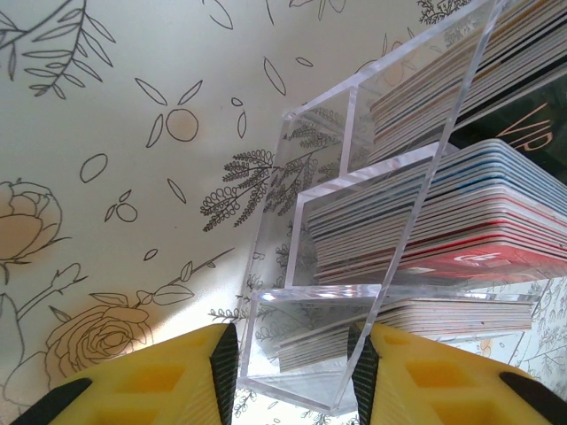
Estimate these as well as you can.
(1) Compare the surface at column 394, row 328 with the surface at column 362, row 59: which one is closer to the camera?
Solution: surface at column 394, row 328
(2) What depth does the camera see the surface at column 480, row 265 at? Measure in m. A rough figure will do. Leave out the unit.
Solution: 0.08
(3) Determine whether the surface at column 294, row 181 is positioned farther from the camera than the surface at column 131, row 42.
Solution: Yes.
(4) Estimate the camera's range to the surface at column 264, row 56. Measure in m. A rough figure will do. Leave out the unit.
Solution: 0.11
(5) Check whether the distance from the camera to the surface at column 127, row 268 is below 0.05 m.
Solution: No.
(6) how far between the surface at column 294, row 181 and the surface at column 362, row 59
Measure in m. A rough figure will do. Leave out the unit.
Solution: 0.06
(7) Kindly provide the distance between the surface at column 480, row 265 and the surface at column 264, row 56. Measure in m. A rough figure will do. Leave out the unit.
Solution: 0.09
